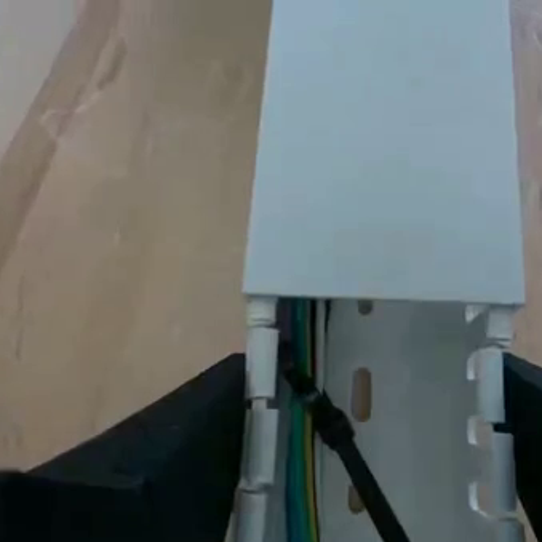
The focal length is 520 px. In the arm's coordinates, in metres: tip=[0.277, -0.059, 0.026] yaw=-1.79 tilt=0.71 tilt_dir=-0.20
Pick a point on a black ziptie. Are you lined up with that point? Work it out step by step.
Black ziptie: at (368, 486)
Where the gripper would land if lowered straight down: (353, 401)
Offset right in the image ≈ 0.004 m
Offset up in the image ≈ -0.021 m
Image right, in the arm's axes = (cos(yaw), sin(yaw)) = (cos(-1.79), sin(-1.79)) = (-0.217, -0.976)
Image up, in the arm's axes = (-sin(yaw), cos(yaw)) = (0.976, -0.217)
Move = offset right * image right + offset up * image up = 0.004 * (-0.217, -0.976) + (-0.021) * (0.976, -0.217) = (-0.021, 0.001) m
Goal = tip + move = (0.277, -0.059) + (-0.021, 0.001) = (0.256, -0.058) m
Distance to move = sqrt((-0.021)^2 + 0.001^2) = 0.021 m
Lined up (within 0.02 m)? 0.021 >= 0.02, so no
